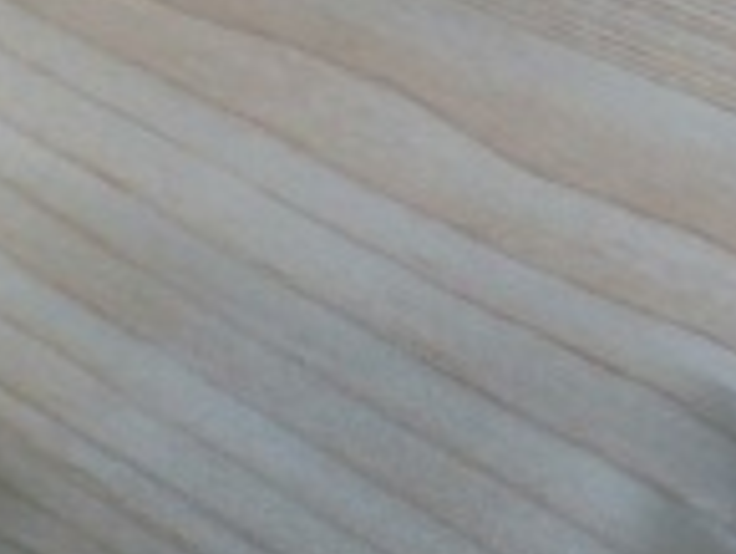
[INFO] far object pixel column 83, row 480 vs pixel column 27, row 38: Pixel column 27, row 38
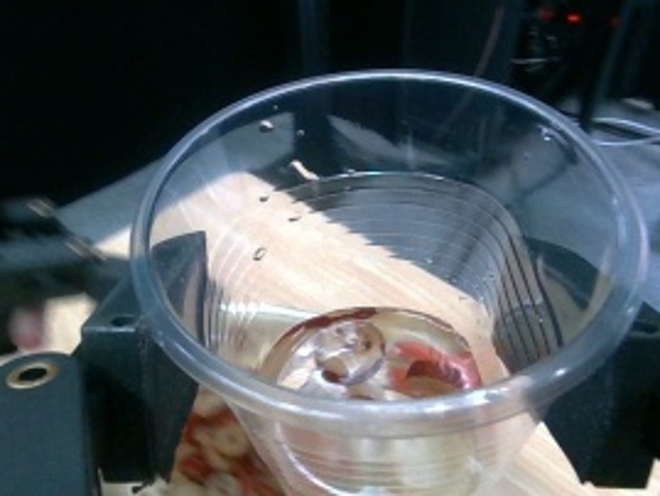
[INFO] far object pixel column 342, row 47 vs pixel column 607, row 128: Pixel column 607, row 128
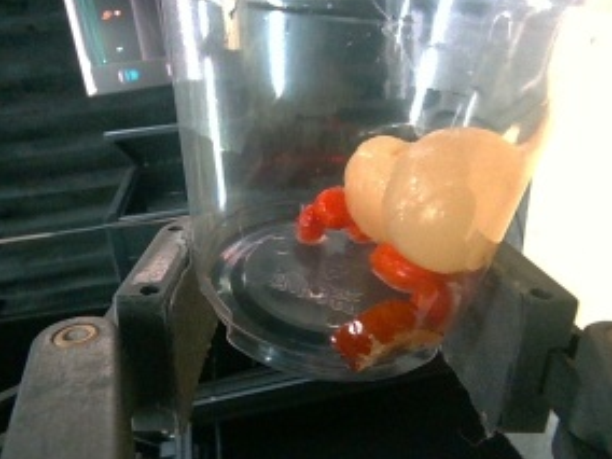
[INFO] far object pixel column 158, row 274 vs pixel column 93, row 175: Pixel column 93, row 175
